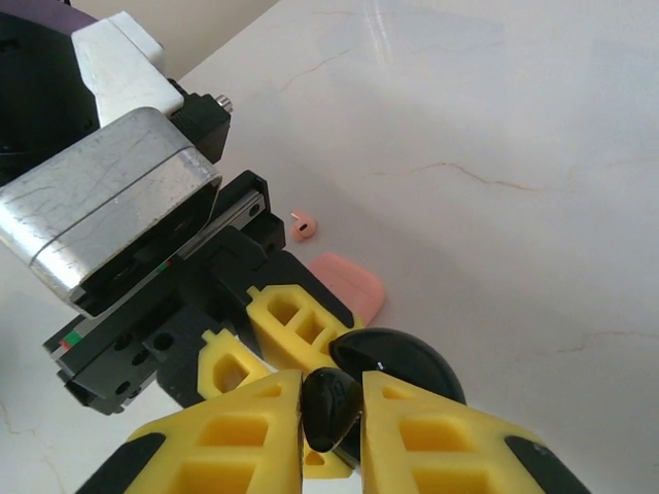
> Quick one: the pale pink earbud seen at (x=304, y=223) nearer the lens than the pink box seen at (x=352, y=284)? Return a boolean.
False
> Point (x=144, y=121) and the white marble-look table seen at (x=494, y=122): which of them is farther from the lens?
The white marble-look table seen at (x=494, y=122)
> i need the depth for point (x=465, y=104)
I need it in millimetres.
334 mm
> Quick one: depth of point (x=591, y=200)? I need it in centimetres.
25.1 cm
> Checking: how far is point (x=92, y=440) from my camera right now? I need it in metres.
0.287 m
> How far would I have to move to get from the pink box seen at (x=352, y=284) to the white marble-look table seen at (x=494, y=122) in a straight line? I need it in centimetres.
17.5 cm
